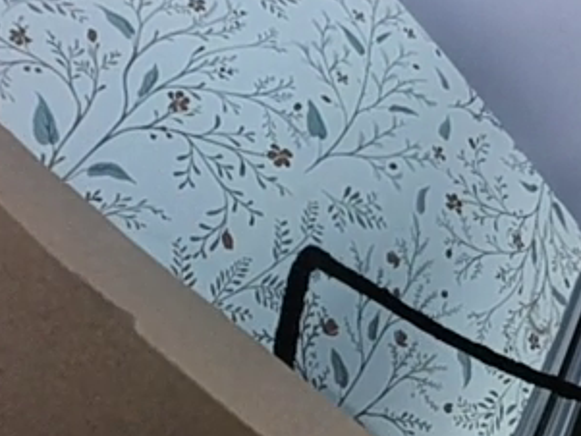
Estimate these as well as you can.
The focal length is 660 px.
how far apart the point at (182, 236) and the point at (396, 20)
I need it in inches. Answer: The distance separating the point at (182, 236) and the point at (396, 20) is roughly 13.2 inches.
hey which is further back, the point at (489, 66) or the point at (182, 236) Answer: For the point at (489, 66) versus the point at (182, 236), the deeper object is the point at (489, 66).
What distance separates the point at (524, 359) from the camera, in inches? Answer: In camera coordinates, the point at (524, 359) has a depth of 18.8 inches.
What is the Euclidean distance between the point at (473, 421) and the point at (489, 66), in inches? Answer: A string stretched from the point at (473, 421) to the point at (489, 66) would measure 15.1 inches.
